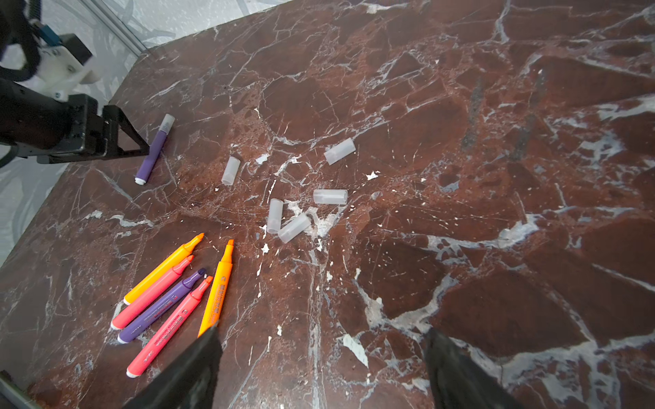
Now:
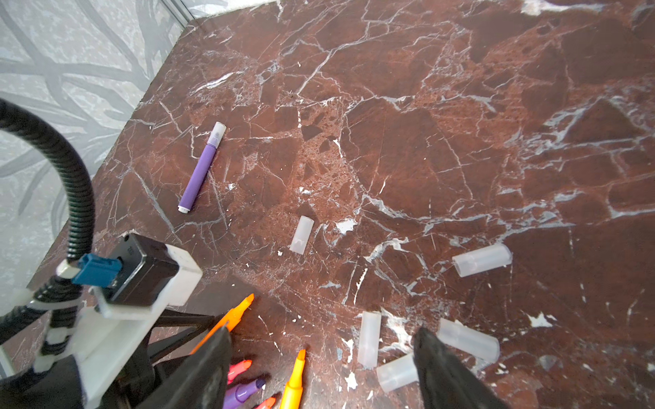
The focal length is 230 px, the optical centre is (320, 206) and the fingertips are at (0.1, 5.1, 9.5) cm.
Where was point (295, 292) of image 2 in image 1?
[228, 209]
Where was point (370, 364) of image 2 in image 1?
[274, 230]
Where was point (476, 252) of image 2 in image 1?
[335, 148]
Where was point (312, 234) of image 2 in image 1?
[239, 170]
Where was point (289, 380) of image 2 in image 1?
[222, 259]
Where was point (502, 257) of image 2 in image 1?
[350, 146]
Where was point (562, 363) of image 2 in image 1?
[382, 193]
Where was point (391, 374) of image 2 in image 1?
[286, 228]
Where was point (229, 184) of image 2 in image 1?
[177, 156]
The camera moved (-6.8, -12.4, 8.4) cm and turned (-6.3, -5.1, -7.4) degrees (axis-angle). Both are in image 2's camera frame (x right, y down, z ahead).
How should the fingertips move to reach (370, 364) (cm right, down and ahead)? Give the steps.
In image 1: (274, 230)
Lens distortion: small
Corrected for the turn = (274, 230) rotated by (6.3, 5.1, 7.4) degrees = (294, 200)
Parallax in y = 200 - 364 = -164 px
Pixels from centre = 200 - 206 = -6 px
Depth = (focal length * move down - pixels from centre * move ahead) / parallax = (230 * (-12.4) - (-6) * 8.4) / (-164) = (-2852 - (-50.4)) / (-164) = -2801.6 / (-164) = 17.1 cm
Right of the camera ~ 3.8 cm
Down from the camera ~ 11.0 cm
Offset = (right, down, depth) - fingertips = (3.8, 11.0, 17.1) - (0.1, 5.1, 9.5) = (3.7, 5.9, 7.6) cm
Between the fingers? no
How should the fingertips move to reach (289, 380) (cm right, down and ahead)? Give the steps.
In image 1: (222, 259)
Lens distortion: small
Corrected for the turn = (222, 259) rotated by (6.3, 5.1, 7.4) degrees = (243, 221)
Parallax in y = 221 - 380 = -159 px
Pixels from centre = 221 - 206 = 15 px
Depth = (focal length * move down - pixels from centre * move ahead) / parallax = (230 * (-12.4) - 15 * 8.4) / (-159) = (-2852 - 126) / (-159) = -2978 / (-159) = 18.7 cm
Right of the camera ~ -2.5 cm
Down from the camera ~ 13.3 cm
Offset = (right, down, depth) - fingertips = (-2.5, 13.3, 18.7) - (0.1, 5.1, 9.5) = (-2.6, 8.2, 9.2) cm
Between the fingers? no
